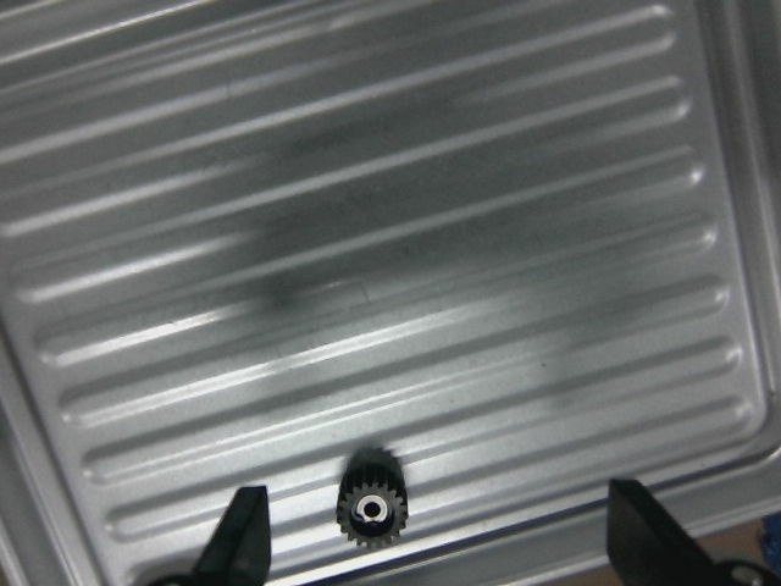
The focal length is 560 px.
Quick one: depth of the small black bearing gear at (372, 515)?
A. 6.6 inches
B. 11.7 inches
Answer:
A
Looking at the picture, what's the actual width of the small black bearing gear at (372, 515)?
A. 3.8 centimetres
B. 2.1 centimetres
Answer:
B
